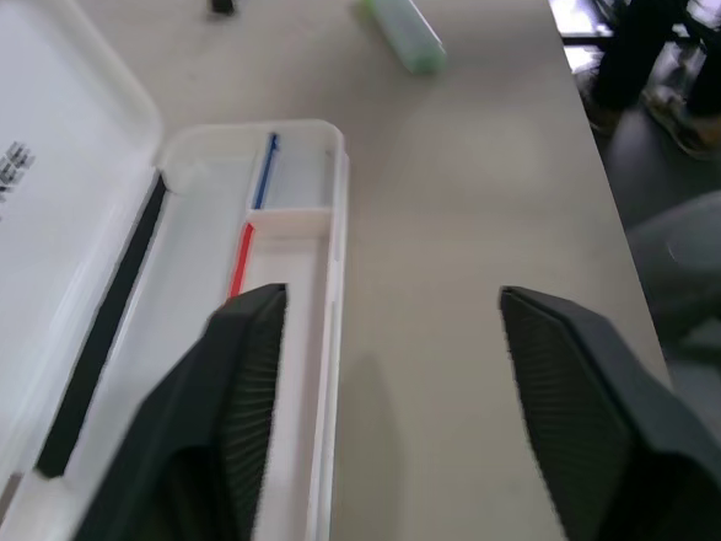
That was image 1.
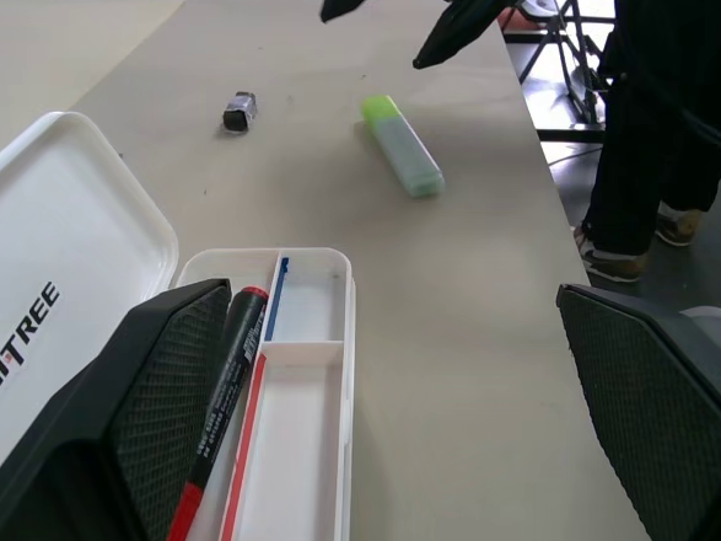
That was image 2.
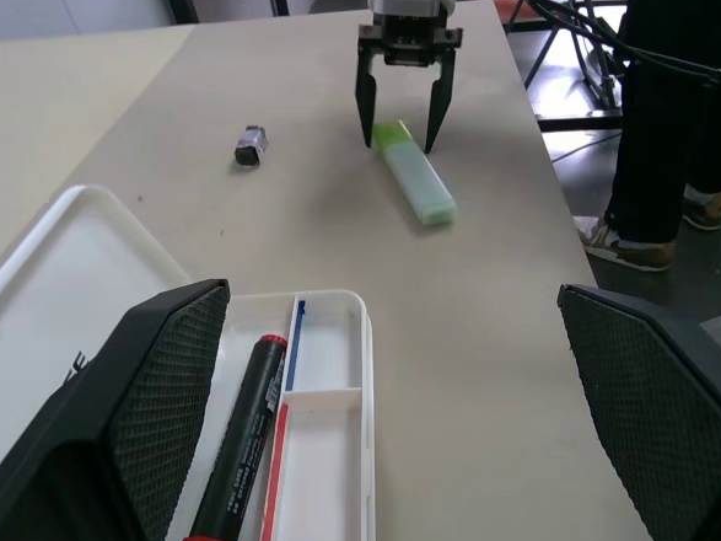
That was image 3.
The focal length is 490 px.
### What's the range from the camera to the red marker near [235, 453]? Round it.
20 centimetres.

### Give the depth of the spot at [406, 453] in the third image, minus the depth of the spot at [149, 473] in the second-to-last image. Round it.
14 centimetres.

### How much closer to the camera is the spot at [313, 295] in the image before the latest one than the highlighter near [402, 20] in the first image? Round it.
6 centimetres.

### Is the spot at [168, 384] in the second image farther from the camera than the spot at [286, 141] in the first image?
No.

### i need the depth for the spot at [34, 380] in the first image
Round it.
15 centimetres.

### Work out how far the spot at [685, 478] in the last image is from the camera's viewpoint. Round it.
7 centimetres.

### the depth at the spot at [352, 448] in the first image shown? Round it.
15 centimetres.

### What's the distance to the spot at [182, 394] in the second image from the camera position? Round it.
8 centimetres.

